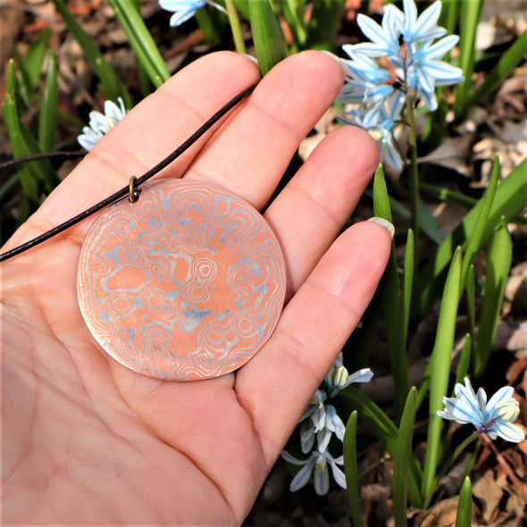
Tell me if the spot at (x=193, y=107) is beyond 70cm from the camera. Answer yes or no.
No
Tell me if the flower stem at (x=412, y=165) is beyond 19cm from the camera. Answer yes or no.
Yes
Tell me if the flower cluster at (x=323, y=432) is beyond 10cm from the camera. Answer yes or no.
Yes
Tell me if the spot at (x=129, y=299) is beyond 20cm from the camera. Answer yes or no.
Yes
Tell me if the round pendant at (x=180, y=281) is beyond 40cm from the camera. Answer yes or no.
No
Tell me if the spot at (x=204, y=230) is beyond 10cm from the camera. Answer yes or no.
Yes
